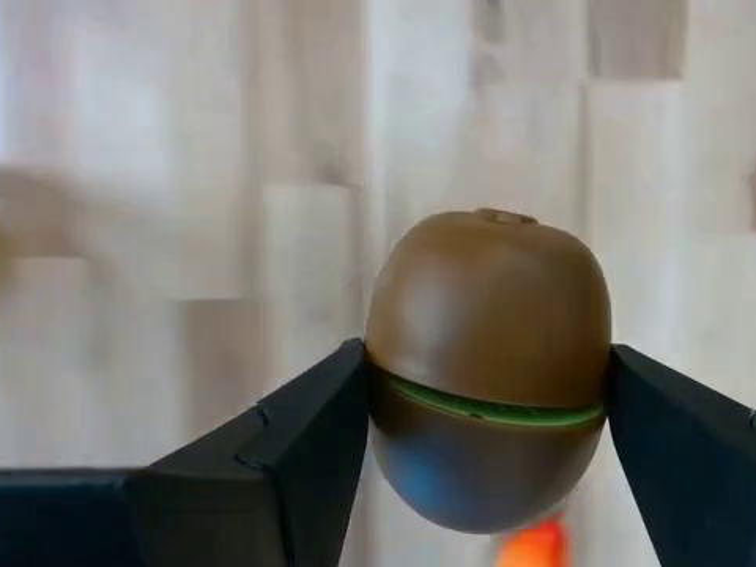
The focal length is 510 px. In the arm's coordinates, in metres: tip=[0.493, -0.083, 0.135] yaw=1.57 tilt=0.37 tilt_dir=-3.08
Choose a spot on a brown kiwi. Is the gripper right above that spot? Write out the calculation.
Brown kiwi: pixel (489, 329)
Going straight down, the gripper lands at: (490, 377)
Offset right in the image ≈ -0.001 m
Offset up in the image ≈ 0.011 m
Image right, in the arm's axes = (cos(yaw), sin(yaw)) = (cos(1.57), sin(1.57)) = (0.001, 1.000)
Image up, in the arm's axes = (-sin(yaw), cos(yaw)) = (-1.000, 0.001)
Move = offset right * image right + offset up * image up = -0.001 * (0.001, 1.000) + 0.011 * (-1.000, 0.001) = (-0.011, -0.001) m
Target = tip + move = (0.493, -0.083) + (-0.011, -0.001) = (0.482, -0.084) m
Distance to move = sqrt((-0.011)^2 + (-0.001)^2) = 0.011 m
Lined up (within 0.02 m)? 0.011 < 0.02, so yes
